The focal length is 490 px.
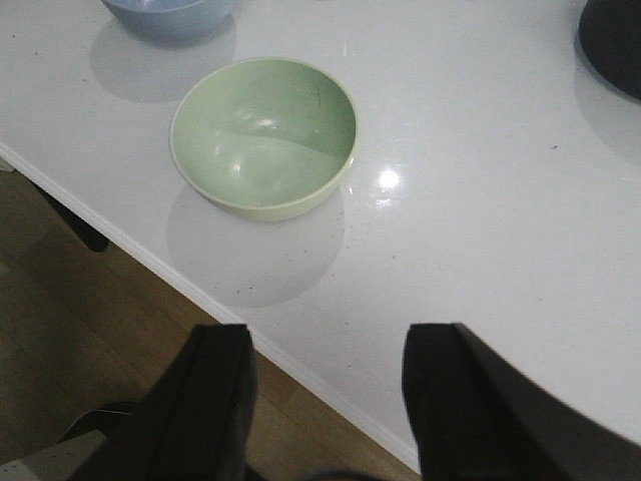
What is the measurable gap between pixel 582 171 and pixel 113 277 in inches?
42.31

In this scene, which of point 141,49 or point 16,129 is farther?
point 141,49

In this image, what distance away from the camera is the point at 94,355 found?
1.11 meters

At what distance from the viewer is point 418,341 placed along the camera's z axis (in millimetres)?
105

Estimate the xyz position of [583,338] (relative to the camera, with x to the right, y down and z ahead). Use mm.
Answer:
(182, 75, 341)

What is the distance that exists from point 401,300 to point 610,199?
0.618 feet

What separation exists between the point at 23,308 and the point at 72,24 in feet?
2.95

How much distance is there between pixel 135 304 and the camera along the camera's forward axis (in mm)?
1164

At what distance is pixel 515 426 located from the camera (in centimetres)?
7.7

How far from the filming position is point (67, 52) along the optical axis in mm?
469

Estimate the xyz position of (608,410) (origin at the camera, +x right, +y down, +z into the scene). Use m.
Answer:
(0.187, 0.116, 0.319)

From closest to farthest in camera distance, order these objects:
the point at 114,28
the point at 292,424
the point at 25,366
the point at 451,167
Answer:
the point at 451,167, the point at 114,28, the point at 292,424, the point at 25,366

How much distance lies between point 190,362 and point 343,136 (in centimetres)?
29.0

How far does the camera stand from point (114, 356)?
1.11 meters

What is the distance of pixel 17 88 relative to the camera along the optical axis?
449mm

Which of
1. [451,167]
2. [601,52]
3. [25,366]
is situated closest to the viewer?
[451,167]

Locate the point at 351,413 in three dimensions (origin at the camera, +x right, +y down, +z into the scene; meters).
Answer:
(0.022, 0.120, 0.323)

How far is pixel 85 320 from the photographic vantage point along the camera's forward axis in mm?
1149

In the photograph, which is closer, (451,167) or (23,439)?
(451,167)

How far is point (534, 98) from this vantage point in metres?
0.44

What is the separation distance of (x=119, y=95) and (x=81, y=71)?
0.05 metres

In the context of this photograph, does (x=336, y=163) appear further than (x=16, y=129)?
No

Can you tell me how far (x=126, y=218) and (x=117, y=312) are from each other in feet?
2.81
